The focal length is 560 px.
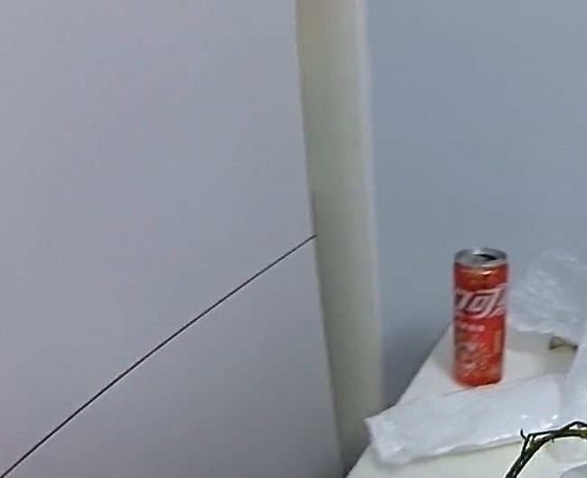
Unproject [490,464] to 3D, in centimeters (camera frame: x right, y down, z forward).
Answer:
(17.3, 20.0, 44.9)

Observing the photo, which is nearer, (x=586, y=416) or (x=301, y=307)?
(x=586, y=416)

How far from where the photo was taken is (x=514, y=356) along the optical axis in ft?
2.02

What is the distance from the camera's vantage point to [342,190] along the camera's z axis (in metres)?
0.73

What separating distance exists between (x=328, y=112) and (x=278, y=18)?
14.9cm

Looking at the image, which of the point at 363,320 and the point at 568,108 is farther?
the point at 363,320

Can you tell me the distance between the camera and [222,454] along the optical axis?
548mm

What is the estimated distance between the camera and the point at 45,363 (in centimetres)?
36.5

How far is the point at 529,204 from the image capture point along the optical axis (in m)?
0.65

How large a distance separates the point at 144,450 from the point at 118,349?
95 mm

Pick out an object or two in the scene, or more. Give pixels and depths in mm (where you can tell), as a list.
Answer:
- red cola can (479,317): 534 mm
- twig (519,462)
- white nightstand (420,472): 458 mm

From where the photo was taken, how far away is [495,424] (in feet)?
1.54

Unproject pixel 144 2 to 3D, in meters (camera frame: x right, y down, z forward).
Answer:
(-0.129, -0.197, 0.424)

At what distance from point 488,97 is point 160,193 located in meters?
0.40

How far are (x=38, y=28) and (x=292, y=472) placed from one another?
58.5 cm

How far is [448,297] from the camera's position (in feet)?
2.44

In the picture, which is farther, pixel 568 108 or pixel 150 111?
pixel 568 108

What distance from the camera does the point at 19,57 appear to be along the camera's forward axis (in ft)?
1.09
